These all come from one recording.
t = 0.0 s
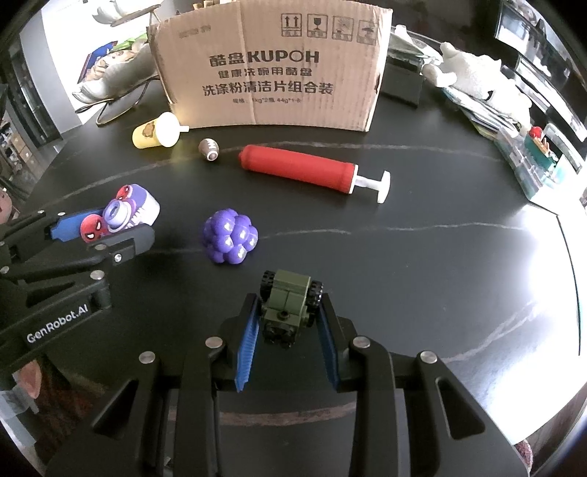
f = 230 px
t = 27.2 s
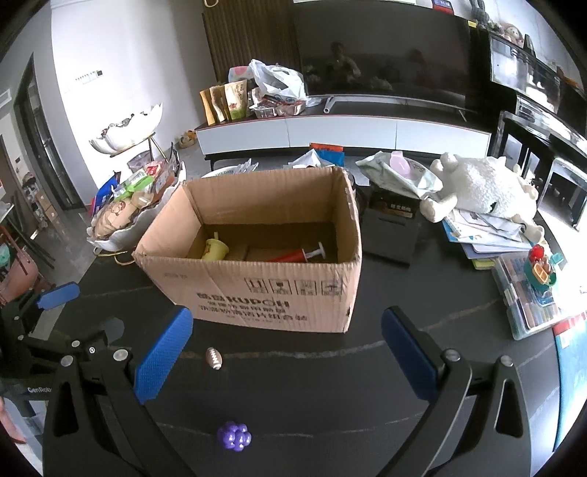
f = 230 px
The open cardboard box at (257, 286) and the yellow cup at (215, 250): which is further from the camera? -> the yellow cup
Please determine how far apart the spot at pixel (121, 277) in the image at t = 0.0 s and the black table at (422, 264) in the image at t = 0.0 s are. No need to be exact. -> 25cm
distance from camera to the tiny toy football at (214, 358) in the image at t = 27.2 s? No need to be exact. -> 25cm
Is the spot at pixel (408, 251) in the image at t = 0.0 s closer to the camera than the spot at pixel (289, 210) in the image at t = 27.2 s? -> yes
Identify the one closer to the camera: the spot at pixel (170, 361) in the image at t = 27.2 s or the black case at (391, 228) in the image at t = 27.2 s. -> the spot at pixel (170, 361) in the image at t = 27.2 s
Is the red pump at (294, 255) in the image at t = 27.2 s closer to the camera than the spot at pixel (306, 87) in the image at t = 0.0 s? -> no
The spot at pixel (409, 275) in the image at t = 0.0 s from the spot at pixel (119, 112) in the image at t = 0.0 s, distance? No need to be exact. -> 57cm
